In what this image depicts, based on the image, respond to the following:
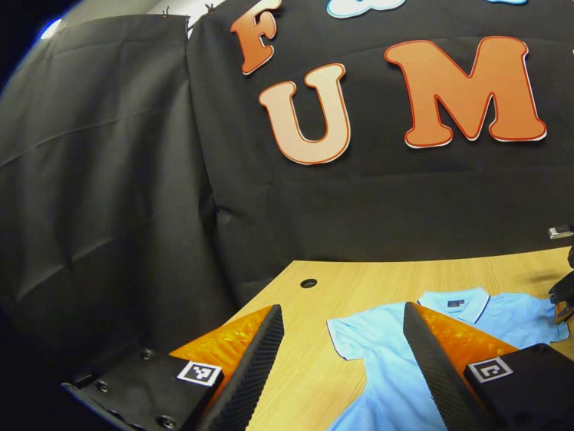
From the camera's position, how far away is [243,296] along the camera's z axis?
1.00m

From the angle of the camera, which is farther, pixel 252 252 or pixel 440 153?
pixel 252 252

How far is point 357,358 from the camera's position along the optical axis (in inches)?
15.78

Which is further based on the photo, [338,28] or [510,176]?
[338,28]

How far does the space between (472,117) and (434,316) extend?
0.56 metres

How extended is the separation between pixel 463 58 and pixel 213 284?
116.6 centimetres

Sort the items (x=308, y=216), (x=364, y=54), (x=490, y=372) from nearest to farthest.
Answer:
(x=490, y=372)
(x=364, y=54)
(x=308, y=216)

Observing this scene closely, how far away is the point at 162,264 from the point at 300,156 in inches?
25.46

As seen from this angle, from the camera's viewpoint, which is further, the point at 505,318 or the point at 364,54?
the point at 364,54

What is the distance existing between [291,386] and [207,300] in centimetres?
62.4

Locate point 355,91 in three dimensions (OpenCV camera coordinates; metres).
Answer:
(0.168, -0.378, 0.563)

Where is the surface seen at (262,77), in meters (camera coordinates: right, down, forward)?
(-0.108, -0.523, 0.711)

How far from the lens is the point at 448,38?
0.35 meters

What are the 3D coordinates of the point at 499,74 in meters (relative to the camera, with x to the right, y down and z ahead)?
(0.467, -0.384, 0.314)

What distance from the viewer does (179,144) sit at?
0.86 metres

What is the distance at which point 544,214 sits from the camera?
382 mm

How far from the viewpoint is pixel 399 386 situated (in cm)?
29.3

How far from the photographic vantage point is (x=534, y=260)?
0.42 m

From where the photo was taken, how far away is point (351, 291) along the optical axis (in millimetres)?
646

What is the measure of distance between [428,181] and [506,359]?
1.966 feet

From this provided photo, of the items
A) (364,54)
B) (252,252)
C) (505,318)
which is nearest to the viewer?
(505,318)

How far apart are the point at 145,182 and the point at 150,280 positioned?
0.39 m

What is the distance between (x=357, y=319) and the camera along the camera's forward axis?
1.723 ft
